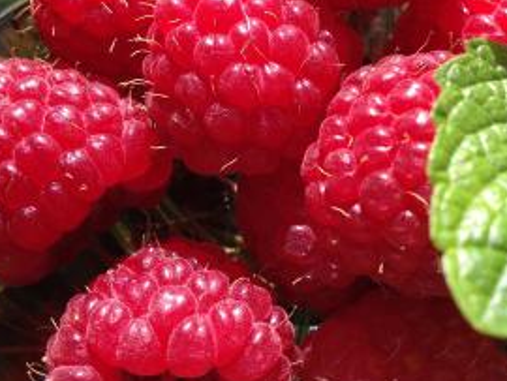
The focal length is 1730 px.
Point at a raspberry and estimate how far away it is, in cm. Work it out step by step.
Location: (380, 173)
Edges: (380, 60), (382, 282)
Apparent span = sqrt((382 - 380)**2 + (282 - 60)**2) = 222 px
True span ~ 1.9 cm
Depth = focal length * true span / apparent span = 1730 * 1.9 / 222 = 14.8 cm
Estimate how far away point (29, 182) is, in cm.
15.8
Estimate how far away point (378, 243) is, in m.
0.15
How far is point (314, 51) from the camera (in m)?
0.16
